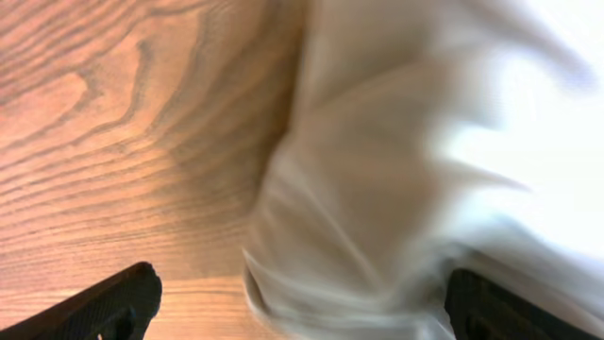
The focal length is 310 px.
Side offset from my fingertips to the ribbed beige fabric @ x=353, y=253?

Right 2.1 centimetres.

What's the along-axis gap between the gripper tips and the ribbed beige fabric @ x=353, y=253?

2.5 centimetres.

